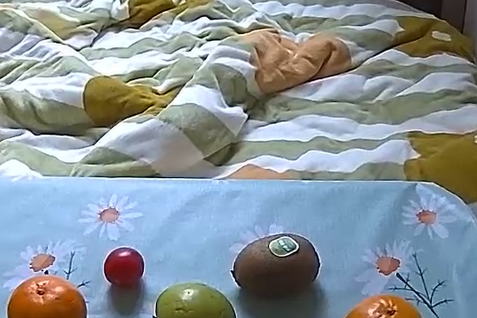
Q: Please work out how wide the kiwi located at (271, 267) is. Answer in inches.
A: Roughly 2.6 inches.
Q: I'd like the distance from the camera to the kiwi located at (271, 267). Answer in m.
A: Roughly 0.382 meters.
